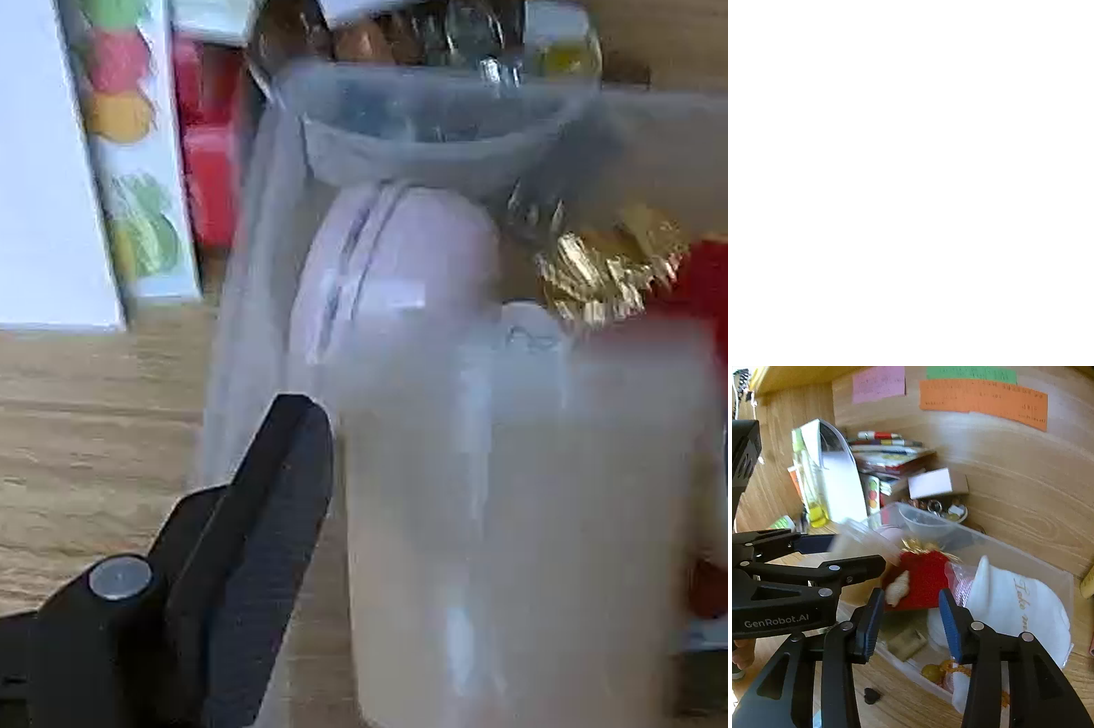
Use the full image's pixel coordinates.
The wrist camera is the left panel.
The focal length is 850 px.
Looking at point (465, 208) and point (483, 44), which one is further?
point (483, 44)

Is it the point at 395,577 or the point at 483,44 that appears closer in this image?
the point at 395,577

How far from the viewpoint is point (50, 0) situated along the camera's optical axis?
0.160 meters

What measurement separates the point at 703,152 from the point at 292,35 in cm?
11.8

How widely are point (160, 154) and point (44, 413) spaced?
0.257 feet

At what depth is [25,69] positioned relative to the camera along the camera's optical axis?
175 mm

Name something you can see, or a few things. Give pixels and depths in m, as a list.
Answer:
- translucent cream plastic tub (524,549): 0.127 m

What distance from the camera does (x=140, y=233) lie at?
0.228 m

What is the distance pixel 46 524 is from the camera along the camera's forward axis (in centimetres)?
20.6

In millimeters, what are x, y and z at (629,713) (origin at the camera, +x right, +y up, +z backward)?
(41, -61, -131)

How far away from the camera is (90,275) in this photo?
0.228 metres

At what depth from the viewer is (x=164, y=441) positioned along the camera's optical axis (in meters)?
0.222

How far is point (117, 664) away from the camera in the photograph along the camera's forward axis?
75mm

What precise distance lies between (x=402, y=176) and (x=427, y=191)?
3.3 centimetres

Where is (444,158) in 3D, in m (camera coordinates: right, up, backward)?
(0.020, 0.053, -0.215)

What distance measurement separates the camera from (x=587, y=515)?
0.129 metres

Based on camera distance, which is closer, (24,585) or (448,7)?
(24,585)
